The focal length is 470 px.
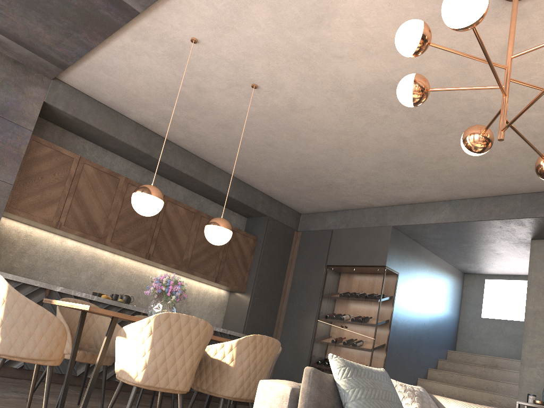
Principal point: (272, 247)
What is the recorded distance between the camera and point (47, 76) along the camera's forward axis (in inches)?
192

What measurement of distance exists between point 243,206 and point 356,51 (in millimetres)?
3644

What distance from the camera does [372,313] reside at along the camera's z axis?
6156 mm

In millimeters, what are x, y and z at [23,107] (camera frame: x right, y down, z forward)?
(-2508, -1411, 4728)

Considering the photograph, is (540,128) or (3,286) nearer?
(3,286)

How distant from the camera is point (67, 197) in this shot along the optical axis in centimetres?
515

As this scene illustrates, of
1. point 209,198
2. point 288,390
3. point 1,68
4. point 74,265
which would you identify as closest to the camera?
point 288,390

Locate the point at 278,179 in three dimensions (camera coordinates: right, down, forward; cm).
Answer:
(9, -92, 642)

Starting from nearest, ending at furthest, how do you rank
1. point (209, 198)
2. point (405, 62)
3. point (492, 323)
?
1. point (405, 62)
2. point (209, 198)
3. point (492, 323)

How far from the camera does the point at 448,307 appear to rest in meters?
7.48

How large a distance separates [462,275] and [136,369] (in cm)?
655

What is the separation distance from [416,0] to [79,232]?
13.3 ft

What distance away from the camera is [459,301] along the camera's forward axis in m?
7.79

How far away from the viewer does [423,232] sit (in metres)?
6.34

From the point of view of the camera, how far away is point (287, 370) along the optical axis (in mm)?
6800

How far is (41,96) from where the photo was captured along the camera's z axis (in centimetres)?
485

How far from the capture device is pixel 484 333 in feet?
24.4

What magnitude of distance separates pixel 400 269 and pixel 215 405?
3.07m

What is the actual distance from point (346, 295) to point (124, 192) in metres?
3.24

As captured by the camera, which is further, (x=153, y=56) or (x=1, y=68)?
(x=1, y=68)

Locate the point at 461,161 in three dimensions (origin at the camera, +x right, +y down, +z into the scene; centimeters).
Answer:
(197, -89, 486)

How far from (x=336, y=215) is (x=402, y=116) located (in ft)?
9.59
